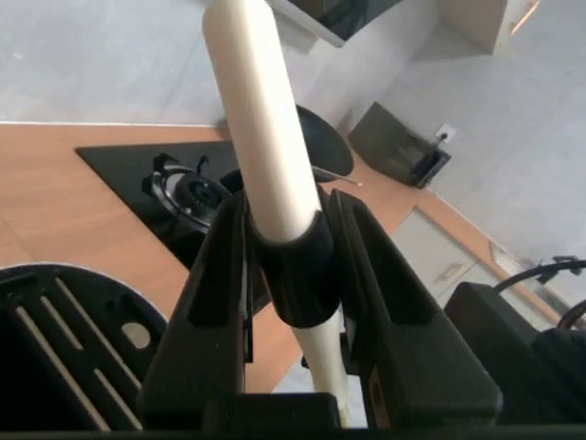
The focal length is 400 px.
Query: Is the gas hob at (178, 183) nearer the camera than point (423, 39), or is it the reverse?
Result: The gas hob at (178, 183).
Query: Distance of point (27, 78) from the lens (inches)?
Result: Around 21.3 in.
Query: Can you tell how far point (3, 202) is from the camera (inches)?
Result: Roughly 17.0 in from the viewpoint.
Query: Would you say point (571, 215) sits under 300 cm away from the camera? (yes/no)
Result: yes
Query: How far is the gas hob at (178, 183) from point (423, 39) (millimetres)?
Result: Somewhere around 1371 mm.
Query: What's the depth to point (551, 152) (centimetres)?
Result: The depth is 154.1 cm.
